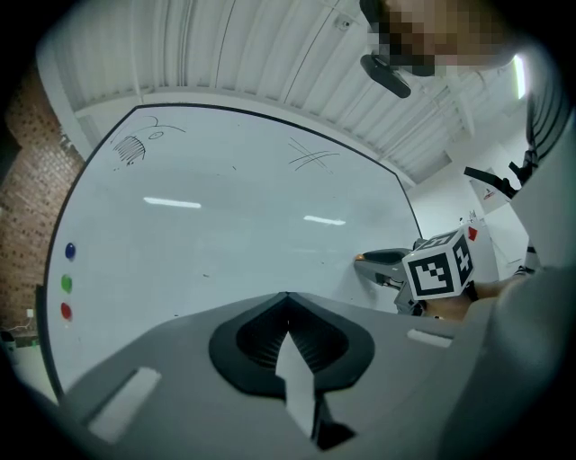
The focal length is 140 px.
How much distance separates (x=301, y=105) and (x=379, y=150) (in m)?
1.69

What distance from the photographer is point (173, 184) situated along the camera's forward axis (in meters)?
0.20

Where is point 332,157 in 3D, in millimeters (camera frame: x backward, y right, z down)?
(-415, 148, -238)

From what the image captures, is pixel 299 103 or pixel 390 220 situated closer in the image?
pixel 390 220

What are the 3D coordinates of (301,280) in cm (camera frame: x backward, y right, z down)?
(-22.2, 2.2, 9.0)

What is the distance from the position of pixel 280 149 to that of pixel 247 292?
34.3 centimetres

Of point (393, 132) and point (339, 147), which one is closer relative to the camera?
point (339, 147)

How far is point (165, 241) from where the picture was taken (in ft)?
0.55

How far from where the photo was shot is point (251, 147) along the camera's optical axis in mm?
301

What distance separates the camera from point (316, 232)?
27.2 cm

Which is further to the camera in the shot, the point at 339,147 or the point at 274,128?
the point at 339,147

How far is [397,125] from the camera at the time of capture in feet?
5.24

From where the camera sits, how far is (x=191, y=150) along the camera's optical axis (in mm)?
238

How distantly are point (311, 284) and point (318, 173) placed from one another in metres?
0.28

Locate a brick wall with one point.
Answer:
[36,206]

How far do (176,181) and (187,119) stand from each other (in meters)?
0.24

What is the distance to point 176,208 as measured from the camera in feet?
0.62

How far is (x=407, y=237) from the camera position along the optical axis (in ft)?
1.37
